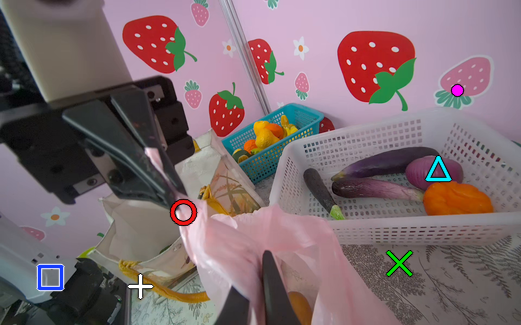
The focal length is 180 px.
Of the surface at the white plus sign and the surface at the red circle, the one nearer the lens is the surface at the red circle.
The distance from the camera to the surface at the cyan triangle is 30.6 centimeters.
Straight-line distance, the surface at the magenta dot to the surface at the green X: 33.2 centimeters.
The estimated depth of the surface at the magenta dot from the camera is 35.5 centimeters.
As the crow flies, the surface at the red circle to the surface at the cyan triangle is 40.3 centimeters.
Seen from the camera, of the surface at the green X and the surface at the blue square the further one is the surface at the blue square.
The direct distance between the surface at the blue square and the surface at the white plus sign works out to 15.5 centimeters.
